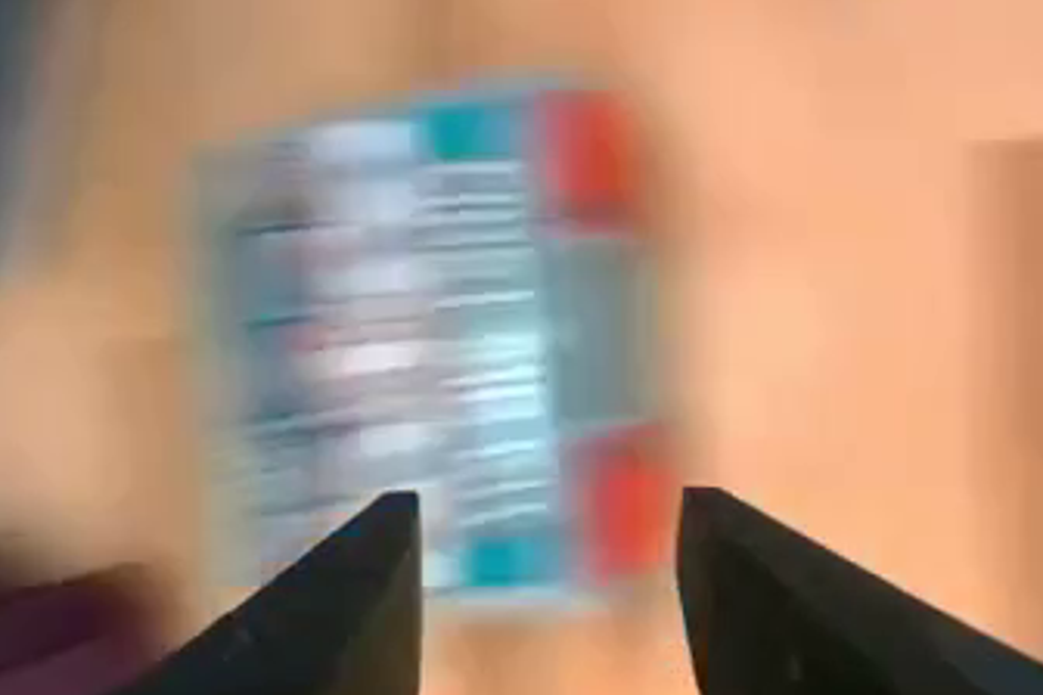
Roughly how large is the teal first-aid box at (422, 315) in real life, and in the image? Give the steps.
Actual size: about 14.1 cm
Opposite edges: (399, 104), (453, 594)
Size in the image = sqrt((453 - 399)^2 + (594 - 104)^2) = 493 px
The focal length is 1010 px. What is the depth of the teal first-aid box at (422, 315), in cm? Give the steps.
Depth = focal length * actual size / size in the image = 1010 * 14.1 / 493 = 28.9 cm
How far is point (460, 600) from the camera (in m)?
0.283
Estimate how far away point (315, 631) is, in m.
0.072
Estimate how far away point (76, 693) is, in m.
0.336
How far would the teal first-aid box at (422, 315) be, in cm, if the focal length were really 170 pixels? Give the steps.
Depth = focal length * actual size / size in the image = 170 * 14.1 / 493 = 4.9 cm
